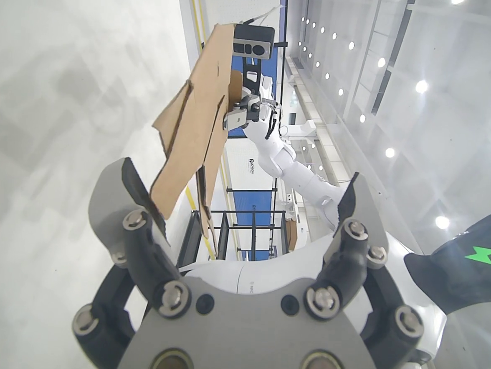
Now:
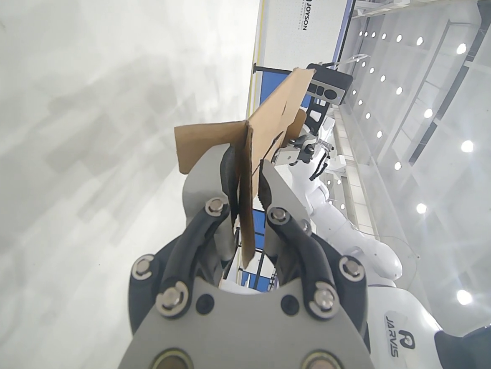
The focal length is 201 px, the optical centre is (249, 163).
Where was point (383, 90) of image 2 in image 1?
[337, 48]
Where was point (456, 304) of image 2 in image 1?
[437, 229]
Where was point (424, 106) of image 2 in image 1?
[376, 56]
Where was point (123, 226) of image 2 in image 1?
[77, 221]
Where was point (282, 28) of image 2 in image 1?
[223, 0]
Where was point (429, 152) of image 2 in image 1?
[388, 99]
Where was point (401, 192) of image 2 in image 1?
[369, 142]
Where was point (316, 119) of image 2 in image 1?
[254, 80]
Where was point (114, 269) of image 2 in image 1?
[80, 264]
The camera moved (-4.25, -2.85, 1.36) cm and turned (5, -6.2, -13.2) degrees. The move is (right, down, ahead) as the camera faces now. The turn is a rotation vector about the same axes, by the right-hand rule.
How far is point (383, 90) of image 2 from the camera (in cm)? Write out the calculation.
In image 1: (337, 48)
Lens distortion: small
With the camera's turn undone = (337, 48) rotated by (-5, 6.2, 13.2) degrees = (383, 90)
Shift in x = 383 - 383 = 0 px, too small to triangulate
Depth ≈ 578.8 cm
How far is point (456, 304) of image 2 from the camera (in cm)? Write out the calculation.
In image 1: (437, 229)
Lens distortion: too large to triangulate
Depth ≈ 281.4 cm
